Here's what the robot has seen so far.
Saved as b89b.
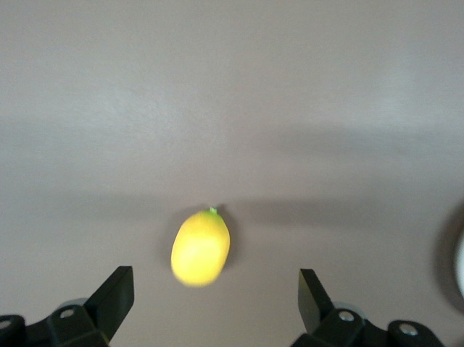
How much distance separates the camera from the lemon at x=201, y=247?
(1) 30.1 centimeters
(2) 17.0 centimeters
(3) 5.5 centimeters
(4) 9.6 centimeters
1
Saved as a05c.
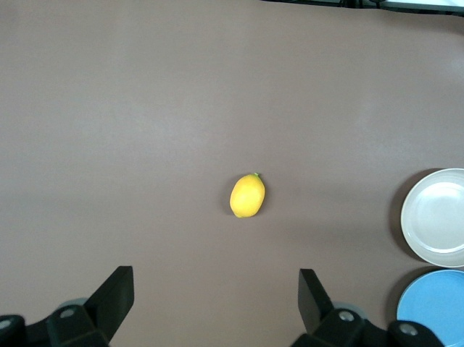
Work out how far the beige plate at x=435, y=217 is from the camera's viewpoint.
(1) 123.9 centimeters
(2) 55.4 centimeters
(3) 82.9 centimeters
2
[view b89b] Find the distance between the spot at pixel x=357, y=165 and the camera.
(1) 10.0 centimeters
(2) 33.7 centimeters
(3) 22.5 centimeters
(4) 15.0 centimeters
2
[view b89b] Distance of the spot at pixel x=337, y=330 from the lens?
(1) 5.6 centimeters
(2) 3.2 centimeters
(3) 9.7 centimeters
3
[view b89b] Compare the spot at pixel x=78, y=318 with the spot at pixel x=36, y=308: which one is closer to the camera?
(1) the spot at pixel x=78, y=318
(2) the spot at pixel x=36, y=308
1
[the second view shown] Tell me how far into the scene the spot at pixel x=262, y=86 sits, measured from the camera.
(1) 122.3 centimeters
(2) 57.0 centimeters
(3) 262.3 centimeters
2
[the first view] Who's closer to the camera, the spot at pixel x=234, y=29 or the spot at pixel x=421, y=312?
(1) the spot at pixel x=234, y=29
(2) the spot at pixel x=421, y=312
1
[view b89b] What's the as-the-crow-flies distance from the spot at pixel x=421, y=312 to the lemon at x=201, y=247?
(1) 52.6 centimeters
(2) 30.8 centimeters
2
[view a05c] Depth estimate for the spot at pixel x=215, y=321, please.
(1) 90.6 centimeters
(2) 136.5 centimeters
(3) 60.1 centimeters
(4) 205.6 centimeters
3
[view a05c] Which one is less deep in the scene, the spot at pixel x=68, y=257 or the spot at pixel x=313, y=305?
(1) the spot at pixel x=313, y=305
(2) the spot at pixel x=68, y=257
1
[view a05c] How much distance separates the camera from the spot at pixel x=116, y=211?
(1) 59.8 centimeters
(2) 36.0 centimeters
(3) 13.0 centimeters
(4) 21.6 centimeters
1
